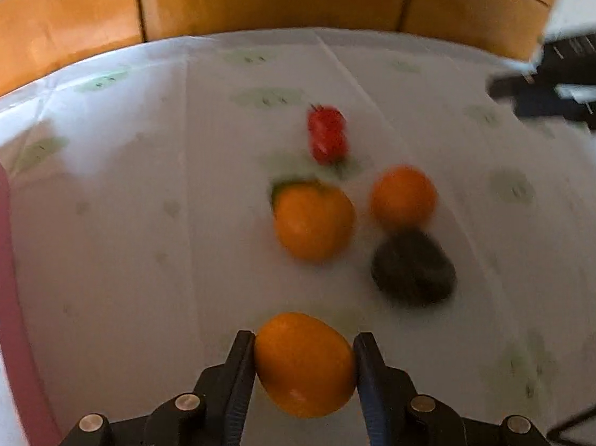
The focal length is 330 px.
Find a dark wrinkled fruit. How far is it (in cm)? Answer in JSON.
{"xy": [411, 268], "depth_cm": 15.1}
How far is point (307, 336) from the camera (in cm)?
10.5
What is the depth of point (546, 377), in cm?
14.7
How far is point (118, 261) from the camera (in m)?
0.161
